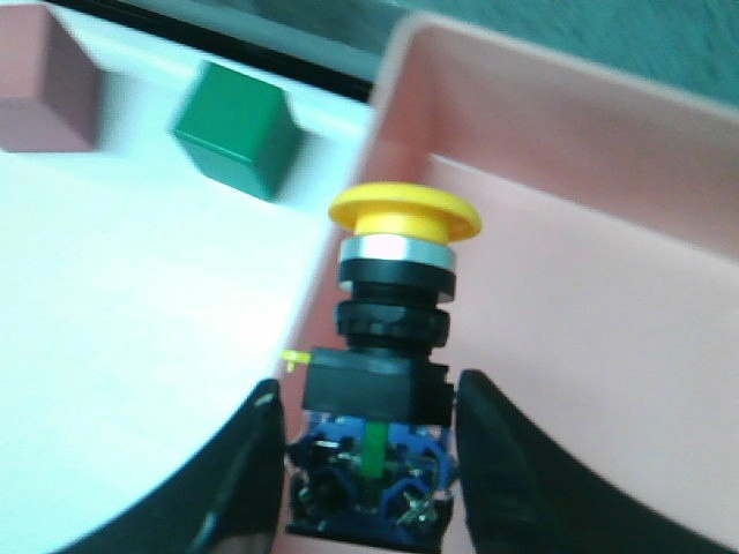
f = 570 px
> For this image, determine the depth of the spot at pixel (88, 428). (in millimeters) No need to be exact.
Roughly 309 millimeters.
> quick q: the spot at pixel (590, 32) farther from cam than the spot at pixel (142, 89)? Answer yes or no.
no
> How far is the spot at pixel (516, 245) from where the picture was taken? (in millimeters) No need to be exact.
It's 325 millimeters away.
